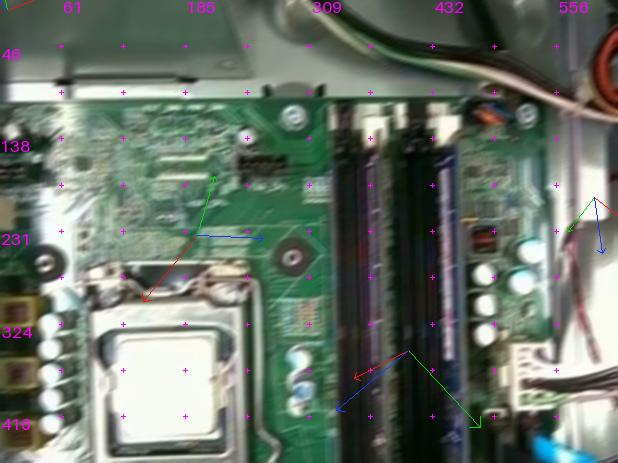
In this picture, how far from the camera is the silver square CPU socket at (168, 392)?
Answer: 20.1 centimetres
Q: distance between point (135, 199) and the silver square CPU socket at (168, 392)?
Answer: 6.0 centimetres
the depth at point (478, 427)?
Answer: 19.9 centimetres
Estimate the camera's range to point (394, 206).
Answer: 20.4 centimetres
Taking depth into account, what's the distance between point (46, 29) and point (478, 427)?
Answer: 16.4 centimetres
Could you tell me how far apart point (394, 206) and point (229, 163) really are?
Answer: 5.2 centimetres
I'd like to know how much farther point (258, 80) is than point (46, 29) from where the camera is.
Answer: 4.1 centimetres
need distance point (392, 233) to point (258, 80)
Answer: 6.7 centimetres
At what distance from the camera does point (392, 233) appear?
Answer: 20.3 centimetres
